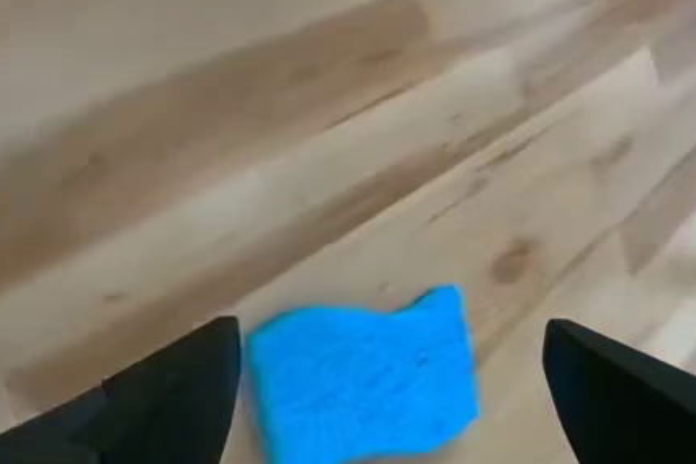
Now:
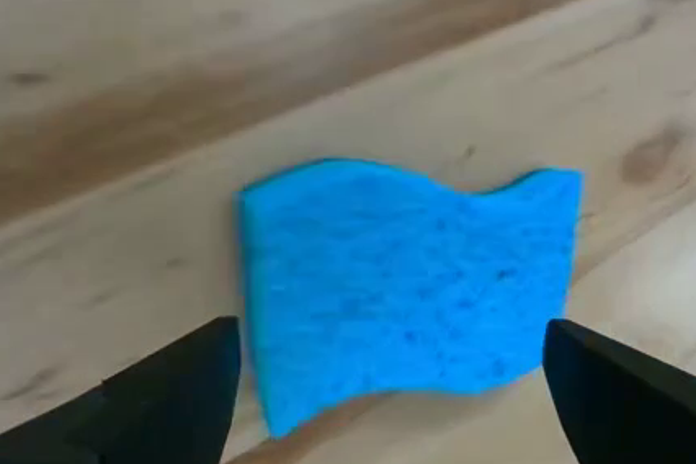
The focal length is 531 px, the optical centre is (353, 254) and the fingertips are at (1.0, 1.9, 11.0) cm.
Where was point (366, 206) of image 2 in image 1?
[322, 333]
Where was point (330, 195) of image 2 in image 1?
[298, 331]
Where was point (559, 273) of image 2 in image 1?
[460, 356]
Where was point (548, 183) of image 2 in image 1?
[438, 297]
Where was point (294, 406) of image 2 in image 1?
out of view
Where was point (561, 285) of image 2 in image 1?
[464, 363]
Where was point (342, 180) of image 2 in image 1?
[304, 320]
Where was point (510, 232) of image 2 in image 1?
[419, 334]
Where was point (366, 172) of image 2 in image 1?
[318, 312]
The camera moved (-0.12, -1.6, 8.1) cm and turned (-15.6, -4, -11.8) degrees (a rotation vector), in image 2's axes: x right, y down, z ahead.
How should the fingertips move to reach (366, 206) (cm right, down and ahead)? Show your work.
Match in image 1: (322, 333)
Lens distortion: small
Corrected for the turn = (322, 333) rotated by (15.6, 4, 11.8) degrees = (359, 184)
Shift in y = 184 − 206 = -22 px
Pixels from centre = 184 − 254 = -70 px
Depth = (focal length × move down − pixels from centre × move ahead) ÷ shift = (531 × (-1.6) − (-70) × 8.1) ÷ (-22) = (-849.6 − (-567)) ÷ (-22) = -282.6 ÷ (-22) = 12.8 cm
Right of the camera = (x − centre x) × depth ÷ focal length = (366 − 353) × 12.8 ÷ 531 = 0.3 cm
Down from the camera = (y − centre y) × depth ÷ focal length = (206 − 254) × 12.8 ÷ 531 = -1.2 cm
From the fingertips = (right, down, depth) − fingertips = (0.3, -1.2, 12.8) − (1.0, 1.9, 11.0) = (-0.7, -3.1, 1.8) cm
Between the fingers? no
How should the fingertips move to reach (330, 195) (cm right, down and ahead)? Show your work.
Match in image 1: (298, 331)
Lens distortion: small
Corrected for the turn = (298, 331) rotated by (15.6, 4, 11.8) degrees = (336, 177)
Shift in y = 177 − 195 = -18 px
Pixels from centre = 177 − 254 = -77 px
Depth = (focal length × move down − pixels from centre × move ahead) ÷ shift = (531 × (-1.6) − (-77) × 8.1) ÷ (-18) = (-849.6 − (-623.7)) ÷ (-18) = -225.9 ÷ (-18) = 12.6 cm
Right of the camera = (x − centre x) × depth ÷ focal length = (330 − 353) × 12.6 ÷ 531 = -0.5 cm
Down from the camera = (y − centre y) × depth ÷ focal length = (195 − 254) × 12.6 ÷ 531 = -1.4 cm
From the fingertips = (right, down, depth) − fingertips = (-0.5, -1.4, 12.6) − (1.0, 1.9, 11.0) = (-1.5, -3.3, 1.6) cm
Between the fingers? no
